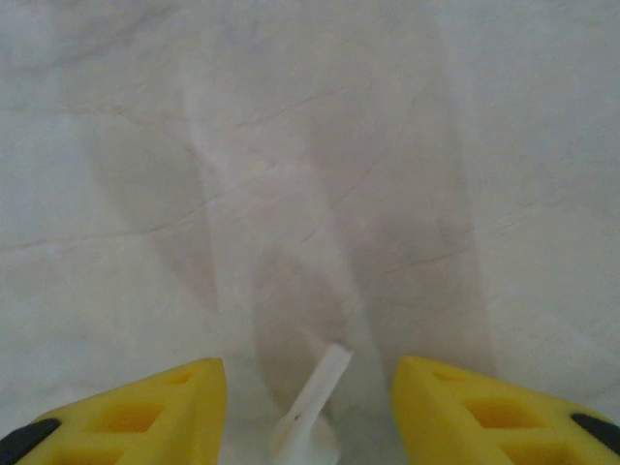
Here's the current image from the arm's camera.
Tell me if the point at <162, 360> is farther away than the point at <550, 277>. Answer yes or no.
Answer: yes
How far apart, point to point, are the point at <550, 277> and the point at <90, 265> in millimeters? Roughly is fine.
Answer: 126mm
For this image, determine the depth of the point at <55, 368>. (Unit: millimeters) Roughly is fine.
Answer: 116mm
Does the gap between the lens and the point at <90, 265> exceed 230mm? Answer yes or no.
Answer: no
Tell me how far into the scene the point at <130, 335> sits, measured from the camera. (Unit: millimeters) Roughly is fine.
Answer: 111mm
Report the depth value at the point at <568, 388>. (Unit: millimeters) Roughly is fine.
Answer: 84mm
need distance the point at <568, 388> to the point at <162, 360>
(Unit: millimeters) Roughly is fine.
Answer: 102mm
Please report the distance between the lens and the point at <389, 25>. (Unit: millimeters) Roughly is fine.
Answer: 100mm
